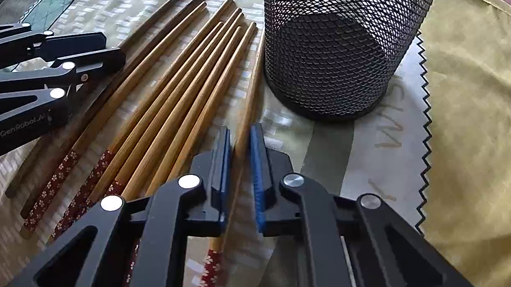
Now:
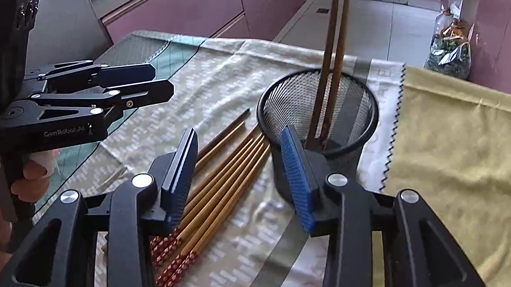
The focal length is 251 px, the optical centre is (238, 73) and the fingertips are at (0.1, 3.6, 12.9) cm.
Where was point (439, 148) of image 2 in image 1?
[468, 41]
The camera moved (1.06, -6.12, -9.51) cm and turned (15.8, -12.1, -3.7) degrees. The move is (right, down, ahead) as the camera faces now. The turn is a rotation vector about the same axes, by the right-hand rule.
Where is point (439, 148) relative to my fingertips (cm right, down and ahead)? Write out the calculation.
In image 1: (468, 41)
Lens distortion: too large to triangulate
Estimated depth ≈ 19.7 cm
Right of the camera ≈ 21.8 cm
Down from the camera ≈ 8.2 cm
From the fingertips = (right, down, depth) - fingertips = (21.8, 8.2, 19.7) - (0.1, 3.6, 12.9) = (21.7, 4.6, 6.8) cm
Between the fingers? no
